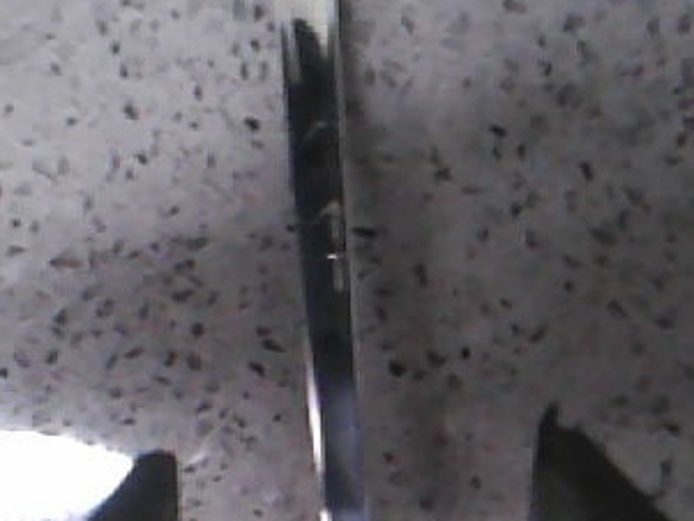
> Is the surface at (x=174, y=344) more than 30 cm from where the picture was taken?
No.
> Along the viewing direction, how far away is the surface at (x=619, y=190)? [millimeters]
154 mm from the camera.
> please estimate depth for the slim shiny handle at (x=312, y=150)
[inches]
That's 5.9 in.
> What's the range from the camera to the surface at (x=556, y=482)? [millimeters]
It's roughly 103 mm from the lens.
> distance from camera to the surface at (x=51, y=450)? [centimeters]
Maybe 15.7 cm.
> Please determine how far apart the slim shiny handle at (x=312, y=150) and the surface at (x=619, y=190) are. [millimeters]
Roughly 42 mm in a straight line.
